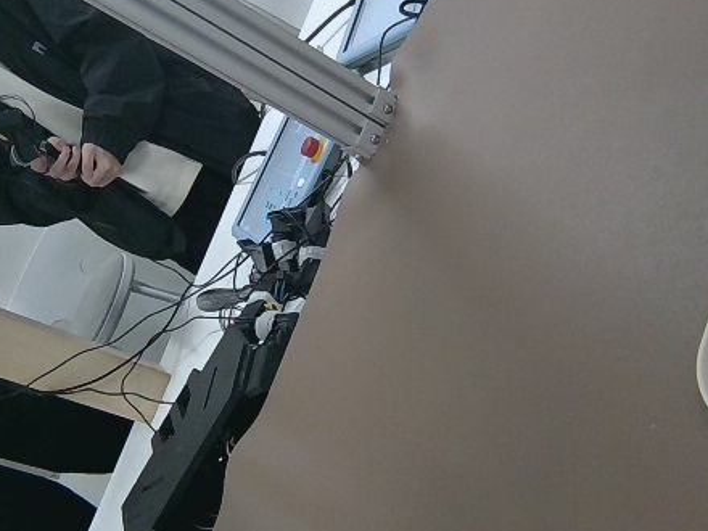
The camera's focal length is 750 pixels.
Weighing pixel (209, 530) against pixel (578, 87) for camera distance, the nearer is pixel (578, 87).
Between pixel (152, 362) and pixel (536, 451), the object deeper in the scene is pixel (152, 362).
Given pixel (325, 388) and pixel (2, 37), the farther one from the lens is pixel (2, 37).
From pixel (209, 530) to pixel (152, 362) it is 62 cm.
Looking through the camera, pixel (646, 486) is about 36 cm away.
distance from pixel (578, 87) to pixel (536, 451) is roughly 25 cm
